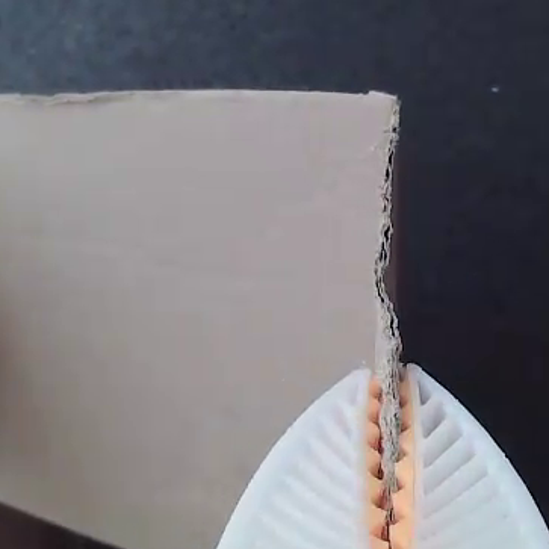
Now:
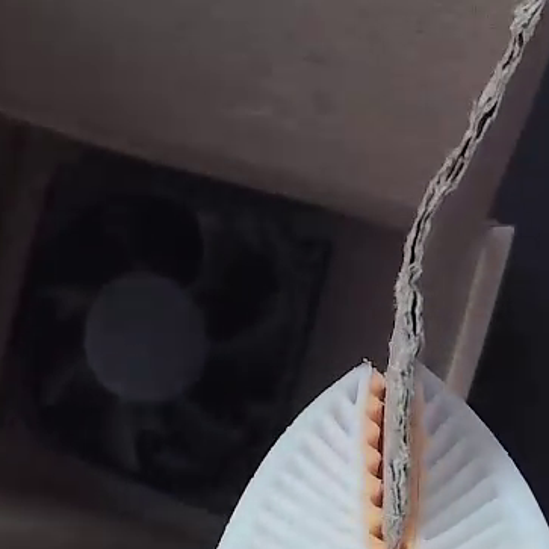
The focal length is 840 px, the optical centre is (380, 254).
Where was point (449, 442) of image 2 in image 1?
moved
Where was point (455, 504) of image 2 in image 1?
moved
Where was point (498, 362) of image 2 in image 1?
out of view
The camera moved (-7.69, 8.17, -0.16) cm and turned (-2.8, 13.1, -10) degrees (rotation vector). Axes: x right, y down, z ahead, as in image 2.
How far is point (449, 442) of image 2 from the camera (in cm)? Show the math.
In image 1: it moved, so can't triangulate
Depth ~ 13.3 cm
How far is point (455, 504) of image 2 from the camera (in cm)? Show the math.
In image 1: it moved, so can't triangulate
Depth ~ 12.2 cm
